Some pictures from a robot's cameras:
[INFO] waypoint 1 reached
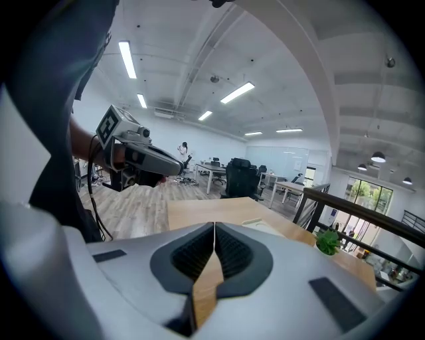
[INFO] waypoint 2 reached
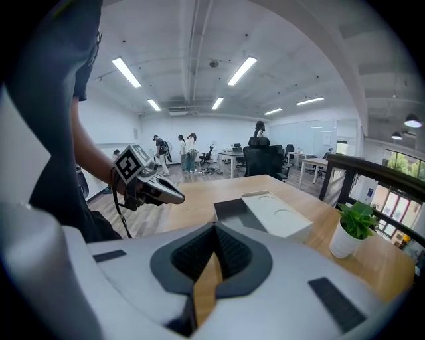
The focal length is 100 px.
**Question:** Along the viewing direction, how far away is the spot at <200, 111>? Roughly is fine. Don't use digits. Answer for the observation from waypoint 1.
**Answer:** Four hundred eighty-seven centimetres.

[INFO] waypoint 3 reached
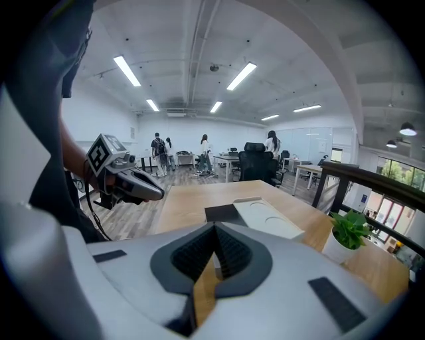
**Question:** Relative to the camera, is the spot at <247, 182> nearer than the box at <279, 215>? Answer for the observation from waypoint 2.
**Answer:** No.

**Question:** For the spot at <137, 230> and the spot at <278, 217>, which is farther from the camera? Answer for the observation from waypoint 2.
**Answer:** The spot at <137, 230>.

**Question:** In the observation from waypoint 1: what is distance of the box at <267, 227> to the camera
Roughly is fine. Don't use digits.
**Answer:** Forty-four centimetres.

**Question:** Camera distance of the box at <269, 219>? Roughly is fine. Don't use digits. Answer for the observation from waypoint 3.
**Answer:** Twenty-nine centimetres.

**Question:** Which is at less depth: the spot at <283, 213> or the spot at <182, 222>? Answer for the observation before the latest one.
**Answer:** The spot at <283, 213>.

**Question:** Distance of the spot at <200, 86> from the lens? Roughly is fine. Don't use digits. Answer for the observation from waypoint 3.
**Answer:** Three hundred thirty centimetres.

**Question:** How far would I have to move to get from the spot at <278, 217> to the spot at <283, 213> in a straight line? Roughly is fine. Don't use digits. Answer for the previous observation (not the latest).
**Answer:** Three centimetres.

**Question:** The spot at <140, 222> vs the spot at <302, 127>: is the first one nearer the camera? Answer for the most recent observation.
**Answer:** Yes.

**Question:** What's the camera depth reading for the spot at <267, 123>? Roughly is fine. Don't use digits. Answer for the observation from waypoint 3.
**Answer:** Five hundred eighty-eight centimetres.

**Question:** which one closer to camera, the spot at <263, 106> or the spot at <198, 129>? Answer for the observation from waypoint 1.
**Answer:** The spot at <263, 106>.

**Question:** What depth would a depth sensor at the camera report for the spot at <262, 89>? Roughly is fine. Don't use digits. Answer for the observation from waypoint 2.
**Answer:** Three hundred forty-seven centimetres.

